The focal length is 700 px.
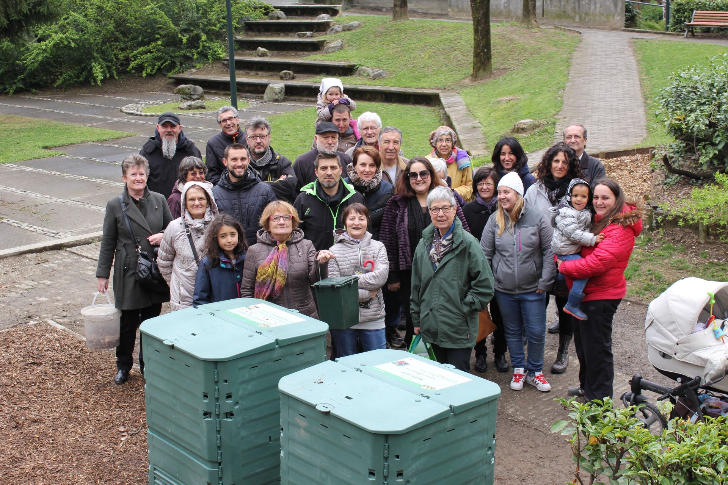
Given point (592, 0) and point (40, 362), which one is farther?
point (592, 0)

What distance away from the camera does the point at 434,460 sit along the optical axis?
10.4ft

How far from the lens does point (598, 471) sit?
3137mm

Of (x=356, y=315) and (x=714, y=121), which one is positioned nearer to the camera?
(x=356, y=315)

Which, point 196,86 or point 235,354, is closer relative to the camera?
point 235,354

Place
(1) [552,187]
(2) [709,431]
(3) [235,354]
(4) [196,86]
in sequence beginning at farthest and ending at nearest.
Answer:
(4) [196,86] → (1) [552,187] → (3) [235,354] → (2) [709,431]

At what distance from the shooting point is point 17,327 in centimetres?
692

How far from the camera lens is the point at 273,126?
16.5 m

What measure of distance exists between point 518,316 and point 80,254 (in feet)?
19.7

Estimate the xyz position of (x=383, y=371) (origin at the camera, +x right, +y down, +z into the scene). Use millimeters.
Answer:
(99, 656, 3564)

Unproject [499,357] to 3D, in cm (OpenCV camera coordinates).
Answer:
(122, 104, 633)

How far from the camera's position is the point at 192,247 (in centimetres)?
550

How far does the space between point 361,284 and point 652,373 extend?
2.67 m

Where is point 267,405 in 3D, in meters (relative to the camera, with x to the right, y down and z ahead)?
(-0.53, 0.90, 3.88)

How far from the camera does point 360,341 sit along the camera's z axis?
577cm

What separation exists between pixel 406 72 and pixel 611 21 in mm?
9449

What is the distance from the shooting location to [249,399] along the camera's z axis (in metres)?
3.81

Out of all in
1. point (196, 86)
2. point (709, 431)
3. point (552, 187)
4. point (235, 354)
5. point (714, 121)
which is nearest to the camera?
point (709, 431)

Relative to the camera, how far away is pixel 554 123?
13.2 metres

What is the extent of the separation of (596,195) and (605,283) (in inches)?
25.5

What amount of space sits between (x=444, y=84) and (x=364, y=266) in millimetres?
14401

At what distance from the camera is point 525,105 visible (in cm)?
1475

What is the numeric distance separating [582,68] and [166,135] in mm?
13782
